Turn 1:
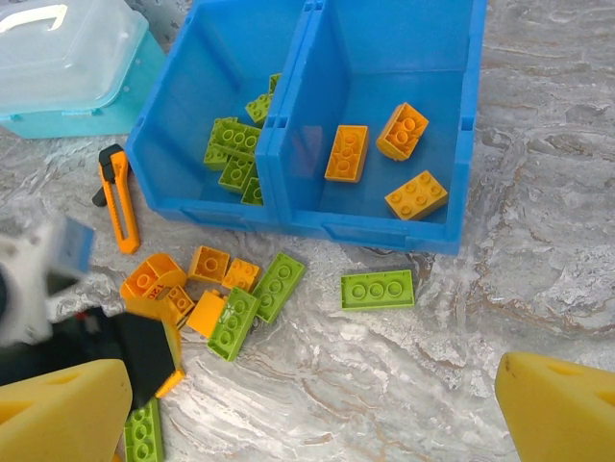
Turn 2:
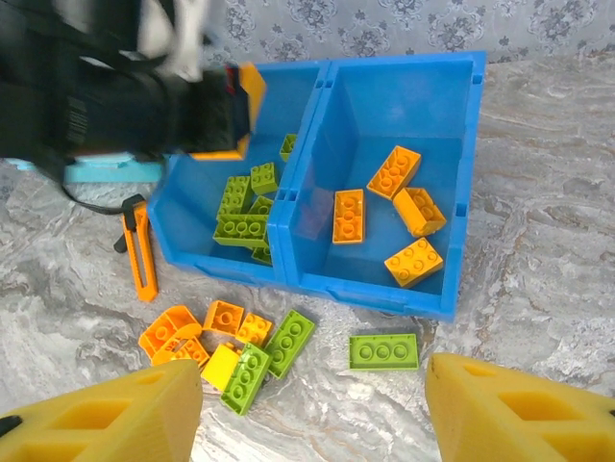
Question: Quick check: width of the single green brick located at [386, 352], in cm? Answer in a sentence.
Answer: My estimate is 3.2cm.

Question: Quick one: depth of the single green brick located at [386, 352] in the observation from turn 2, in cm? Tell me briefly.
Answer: 35.2cm or so.

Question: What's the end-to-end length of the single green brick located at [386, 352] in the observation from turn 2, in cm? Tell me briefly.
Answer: Looks like 6.4cm.

